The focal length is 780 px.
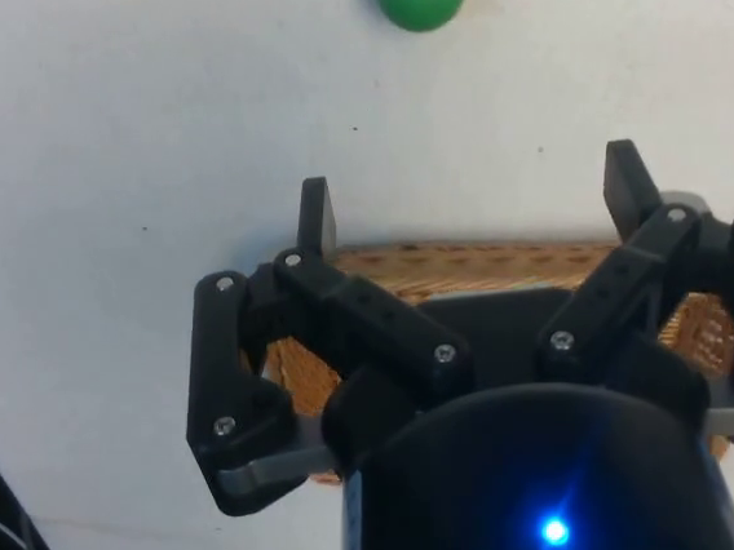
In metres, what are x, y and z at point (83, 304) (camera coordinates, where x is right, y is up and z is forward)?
(-0.185, -0.019, 0.517)

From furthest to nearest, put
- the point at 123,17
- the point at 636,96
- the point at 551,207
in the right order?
the point at 551,207 → the point at 636,96 → the point at 123,17

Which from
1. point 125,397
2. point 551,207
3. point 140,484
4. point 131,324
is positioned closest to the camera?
point 551,207

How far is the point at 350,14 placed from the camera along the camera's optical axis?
0.40m

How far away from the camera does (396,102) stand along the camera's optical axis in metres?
0.43

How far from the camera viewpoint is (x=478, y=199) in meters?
0.47

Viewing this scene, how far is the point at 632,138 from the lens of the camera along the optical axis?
0.44 meters

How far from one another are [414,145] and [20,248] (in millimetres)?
250

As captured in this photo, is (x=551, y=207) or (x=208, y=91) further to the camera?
(x=551, y=207)

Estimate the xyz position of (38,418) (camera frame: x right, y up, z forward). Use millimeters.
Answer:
(-245, -107, 590)

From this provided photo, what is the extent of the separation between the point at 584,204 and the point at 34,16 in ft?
1.04

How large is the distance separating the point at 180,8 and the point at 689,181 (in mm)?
298

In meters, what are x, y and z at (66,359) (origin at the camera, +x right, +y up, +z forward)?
(-0.209, -0.059, 0.551)

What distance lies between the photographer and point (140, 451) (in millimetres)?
616

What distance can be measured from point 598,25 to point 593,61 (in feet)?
0.06

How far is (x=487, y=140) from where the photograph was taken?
1.447 ft

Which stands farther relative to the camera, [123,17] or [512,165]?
[512,165]

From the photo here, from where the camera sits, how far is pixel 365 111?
0.43 metres

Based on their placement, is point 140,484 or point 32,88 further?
point 140,484

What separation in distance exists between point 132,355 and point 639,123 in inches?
14.19

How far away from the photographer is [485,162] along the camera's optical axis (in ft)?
1.48

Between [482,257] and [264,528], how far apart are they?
13.93 inches

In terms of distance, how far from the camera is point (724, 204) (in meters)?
0.47
